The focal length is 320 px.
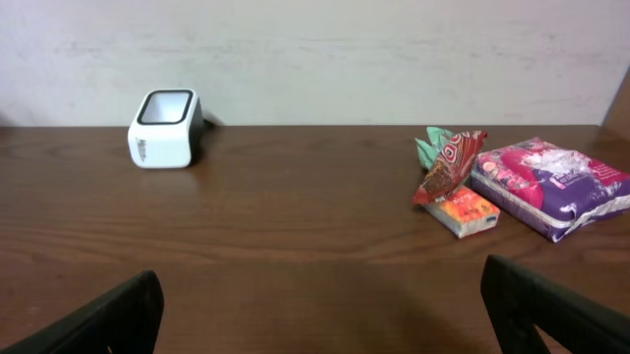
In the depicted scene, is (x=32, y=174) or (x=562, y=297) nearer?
(x=562, y=297)

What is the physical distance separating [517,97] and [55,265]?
719mm

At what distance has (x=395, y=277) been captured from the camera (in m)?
0.305

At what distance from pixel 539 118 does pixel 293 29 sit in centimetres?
48.2

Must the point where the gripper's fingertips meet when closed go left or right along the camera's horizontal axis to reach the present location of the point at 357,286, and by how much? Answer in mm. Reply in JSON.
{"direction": "right", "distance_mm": 43}

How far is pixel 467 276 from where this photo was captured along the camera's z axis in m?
0.304

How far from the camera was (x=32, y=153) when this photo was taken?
1.720ft

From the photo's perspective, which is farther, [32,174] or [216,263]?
[32,174]

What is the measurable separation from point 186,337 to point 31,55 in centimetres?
59.5

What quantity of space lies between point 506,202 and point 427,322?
0.638 ft

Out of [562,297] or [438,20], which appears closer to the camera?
[562,297]

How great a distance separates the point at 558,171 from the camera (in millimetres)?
348

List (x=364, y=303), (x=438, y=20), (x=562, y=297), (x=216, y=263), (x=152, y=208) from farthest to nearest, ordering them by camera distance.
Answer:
(x=438, y=20)
(x=152, y=208)
(x=216, y=263)
(x=364, y=303)
(x=562, y=297)

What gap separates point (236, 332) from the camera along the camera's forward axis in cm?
25.8

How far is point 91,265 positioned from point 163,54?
1.241ft

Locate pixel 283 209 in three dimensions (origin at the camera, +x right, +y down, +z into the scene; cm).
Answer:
(-3.5, 4.2, 39.6)

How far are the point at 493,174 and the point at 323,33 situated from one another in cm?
33.9

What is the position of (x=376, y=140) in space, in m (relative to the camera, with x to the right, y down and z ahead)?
(0.113, -0.062, 0.561)

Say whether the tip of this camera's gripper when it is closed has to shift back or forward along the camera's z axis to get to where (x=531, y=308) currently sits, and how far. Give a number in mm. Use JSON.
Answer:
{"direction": "back", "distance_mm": 23}

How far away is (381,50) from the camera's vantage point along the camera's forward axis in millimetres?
537

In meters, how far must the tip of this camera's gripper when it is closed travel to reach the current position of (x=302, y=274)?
0.223

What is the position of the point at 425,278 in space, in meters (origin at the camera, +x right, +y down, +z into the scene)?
(0.108, 0.099, 0.304)

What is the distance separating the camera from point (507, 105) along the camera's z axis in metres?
0.583

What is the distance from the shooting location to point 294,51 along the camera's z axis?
0.541 m

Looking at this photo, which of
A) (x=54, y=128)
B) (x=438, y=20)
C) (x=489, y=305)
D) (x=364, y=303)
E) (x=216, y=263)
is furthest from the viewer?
(x=54, y=128)

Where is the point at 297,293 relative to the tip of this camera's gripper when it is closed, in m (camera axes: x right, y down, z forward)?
(-0.013, 0.073, 0.196)

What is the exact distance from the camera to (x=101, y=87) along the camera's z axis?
578 millimetres
